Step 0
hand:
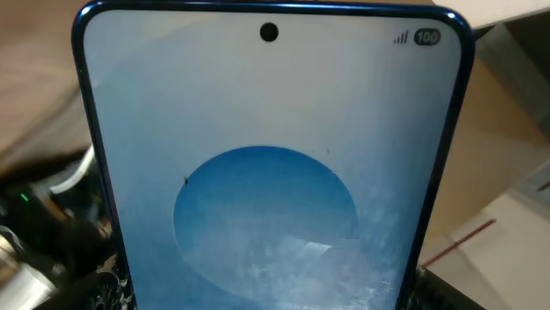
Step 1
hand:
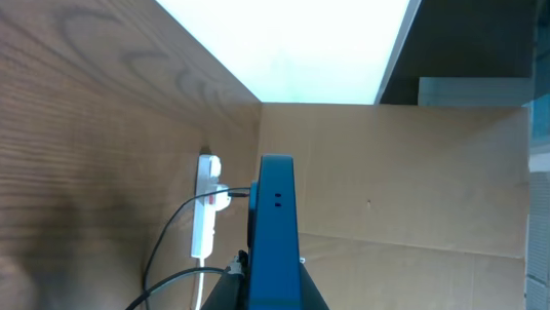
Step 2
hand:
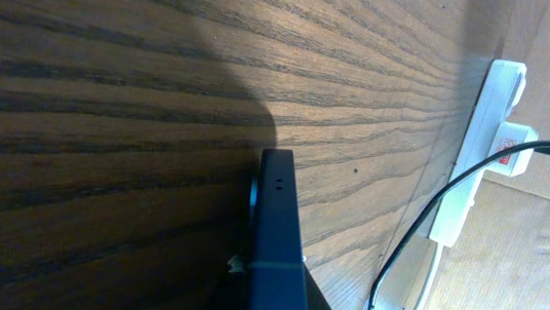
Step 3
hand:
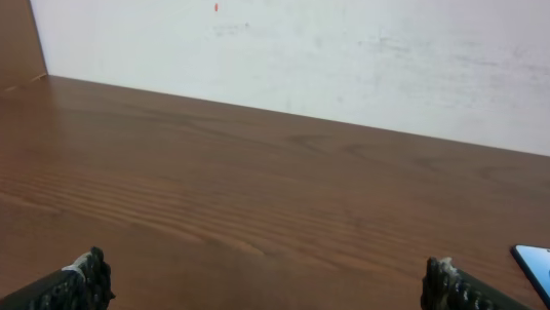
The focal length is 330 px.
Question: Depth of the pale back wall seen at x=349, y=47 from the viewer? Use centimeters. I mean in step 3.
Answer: It's roughly 55.2 centimeters from the lens.

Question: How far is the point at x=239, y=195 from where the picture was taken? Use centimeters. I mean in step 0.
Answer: Looks like 7.9 centimeters.

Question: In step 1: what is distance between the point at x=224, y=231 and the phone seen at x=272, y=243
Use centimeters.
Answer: Straight line: 78.9 centimeters.

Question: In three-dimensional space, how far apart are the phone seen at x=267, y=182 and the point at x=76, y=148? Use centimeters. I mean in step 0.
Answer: It comes to 57.6 centimeters.

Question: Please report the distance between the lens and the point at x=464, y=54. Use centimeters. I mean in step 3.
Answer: It's about 53.1 centimeters away.

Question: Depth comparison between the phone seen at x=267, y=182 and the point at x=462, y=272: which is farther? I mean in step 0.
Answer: My answer is the point at x=462, y=272.

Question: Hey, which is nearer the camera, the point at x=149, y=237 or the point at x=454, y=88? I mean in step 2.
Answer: It looks like the point at x=149, y=237 is nearer.

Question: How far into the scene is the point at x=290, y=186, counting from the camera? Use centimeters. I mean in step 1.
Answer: Looks like 10.4 centimeters.

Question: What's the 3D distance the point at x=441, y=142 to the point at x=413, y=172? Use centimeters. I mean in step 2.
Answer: I get 6.6 centimeters.

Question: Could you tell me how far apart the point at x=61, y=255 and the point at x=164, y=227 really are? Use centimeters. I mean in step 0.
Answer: Looks like 45.8 centimeters.

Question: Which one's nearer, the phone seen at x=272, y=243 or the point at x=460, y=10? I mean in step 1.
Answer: The phone seen at x=272, y=243 is nearer.

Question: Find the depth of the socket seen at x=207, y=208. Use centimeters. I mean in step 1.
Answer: Approximately 65.6 centimeters.

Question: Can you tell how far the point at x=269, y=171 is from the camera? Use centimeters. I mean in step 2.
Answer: Looks like 8.1 centimeters.

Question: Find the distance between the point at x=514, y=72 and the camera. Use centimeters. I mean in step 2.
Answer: Estimated at 32.5 centimeters.

